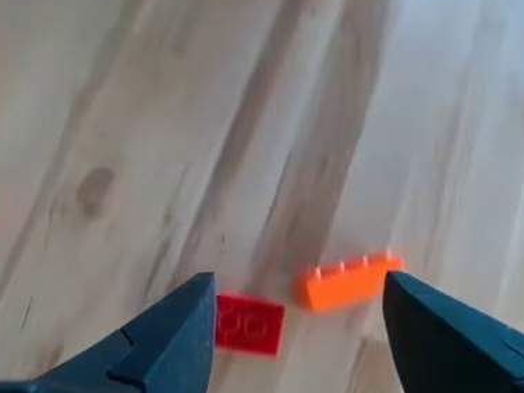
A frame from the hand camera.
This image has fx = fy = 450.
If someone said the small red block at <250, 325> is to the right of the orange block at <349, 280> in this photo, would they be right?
No

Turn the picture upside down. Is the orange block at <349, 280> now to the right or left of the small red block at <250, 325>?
Left

